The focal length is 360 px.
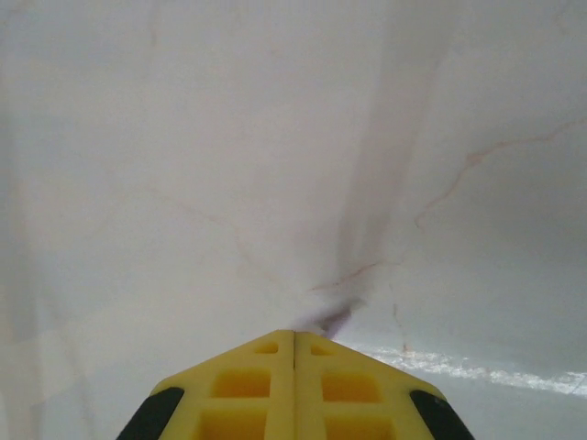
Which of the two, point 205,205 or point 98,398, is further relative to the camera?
point 98,398

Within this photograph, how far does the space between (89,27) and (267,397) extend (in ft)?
0.77

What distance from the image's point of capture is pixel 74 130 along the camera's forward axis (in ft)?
0.77

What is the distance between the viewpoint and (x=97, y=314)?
0.835 feet

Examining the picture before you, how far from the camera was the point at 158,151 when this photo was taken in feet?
0.65

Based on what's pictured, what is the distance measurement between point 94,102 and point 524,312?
0.24m

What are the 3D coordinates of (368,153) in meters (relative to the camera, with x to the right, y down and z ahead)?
(0.029, -0.025, 0.138)

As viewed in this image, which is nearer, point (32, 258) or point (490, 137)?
point (490, 137)

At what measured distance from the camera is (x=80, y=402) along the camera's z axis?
0.29 metres

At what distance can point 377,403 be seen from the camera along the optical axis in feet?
0.20

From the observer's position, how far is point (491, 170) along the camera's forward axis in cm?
11.8

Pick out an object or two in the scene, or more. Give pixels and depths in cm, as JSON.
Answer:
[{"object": "small lilac key", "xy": [326, 320], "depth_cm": 15.9}]

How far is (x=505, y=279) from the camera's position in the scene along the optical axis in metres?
0.12

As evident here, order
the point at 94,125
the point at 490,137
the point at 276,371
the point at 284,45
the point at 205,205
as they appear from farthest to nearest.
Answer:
the point at 94,125
the point at 205,205
the point at 284,45
the point at 490,137
the point at 276,371

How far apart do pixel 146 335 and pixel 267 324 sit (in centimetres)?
9.9

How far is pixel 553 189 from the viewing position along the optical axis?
11.0 centimetres

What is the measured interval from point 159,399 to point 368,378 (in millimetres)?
39

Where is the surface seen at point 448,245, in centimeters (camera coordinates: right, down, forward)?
(5.6, 0.9, 12.9)
